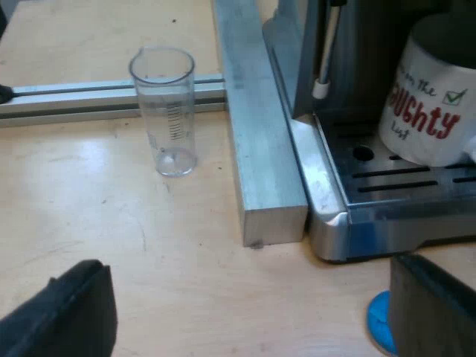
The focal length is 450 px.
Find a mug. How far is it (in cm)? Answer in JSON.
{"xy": [435, 104], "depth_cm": 32.6}
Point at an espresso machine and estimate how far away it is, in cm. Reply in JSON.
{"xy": [357, 44], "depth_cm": 36.2}
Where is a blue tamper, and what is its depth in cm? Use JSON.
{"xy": [379, 323], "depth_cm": 32.7}
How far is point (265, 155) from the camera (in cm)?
38.4
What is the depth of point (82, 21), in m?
0.623
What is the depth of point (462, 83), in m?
0.306
